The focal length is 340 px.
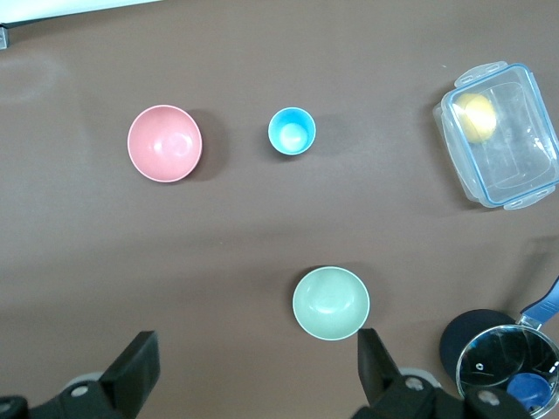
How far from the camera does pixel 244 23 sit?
612 millimetres

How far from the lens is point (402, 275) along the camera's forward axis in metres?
0.630

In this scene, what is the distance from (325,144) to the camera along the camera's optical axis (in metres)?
0.620

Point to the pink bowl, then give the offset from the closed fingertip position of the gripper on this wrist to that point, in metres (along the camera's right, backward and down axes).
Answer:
[163,142], offset (-0.209, -0.464, -0.187)

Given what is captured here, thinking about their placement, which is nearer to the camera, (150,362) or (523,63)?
(150,362)

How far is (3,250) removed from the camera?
2.251 ft

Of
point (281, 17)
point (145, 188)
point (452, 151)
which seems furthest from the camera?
point (145, 188)

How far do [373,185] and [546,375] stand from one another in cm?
40.1

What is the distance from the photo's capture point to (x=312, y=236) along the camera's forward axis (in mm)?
637

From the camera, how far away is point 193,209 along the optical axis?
2.132 feet

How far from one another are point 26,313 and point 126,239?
10.77 inches

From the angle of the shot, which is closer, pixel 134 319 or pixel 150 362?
pixel 150 362

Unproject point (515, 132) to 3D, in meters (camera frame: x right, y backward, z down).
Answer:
(0.391, -0.559, -0.132)

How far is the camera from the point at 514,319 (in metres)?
0.619

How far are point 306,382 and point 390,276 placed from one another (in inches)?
10.58

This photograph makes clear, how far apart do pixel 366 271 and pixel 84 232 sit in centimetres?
55.9

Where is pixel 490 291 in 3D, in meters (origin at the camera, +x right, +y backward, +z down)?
(0.386, -0.619, 0.150)

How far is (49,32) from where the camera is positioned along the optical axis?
64.3 cm
